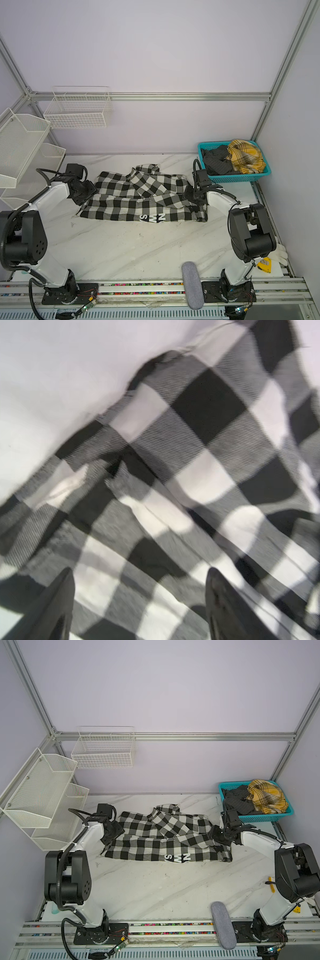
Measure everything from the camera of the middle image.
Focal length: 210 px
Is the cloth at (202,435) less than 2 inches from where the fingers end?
nope

